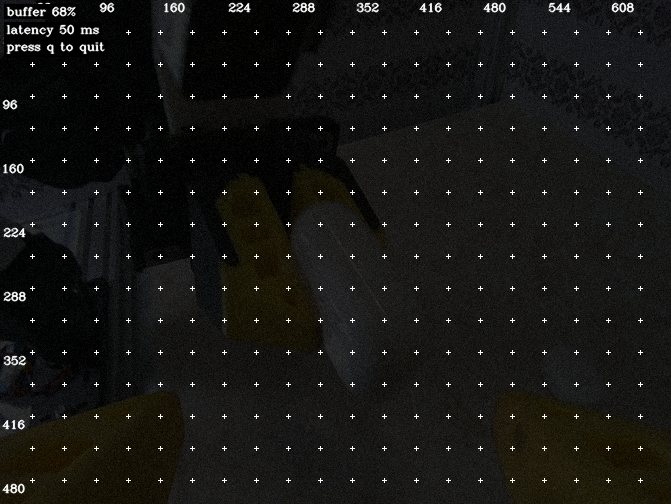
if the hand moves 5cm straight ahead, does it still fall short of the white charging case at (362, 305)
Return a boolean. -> False
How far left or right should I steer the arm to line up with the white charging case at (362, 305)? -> 0.7cm to the right
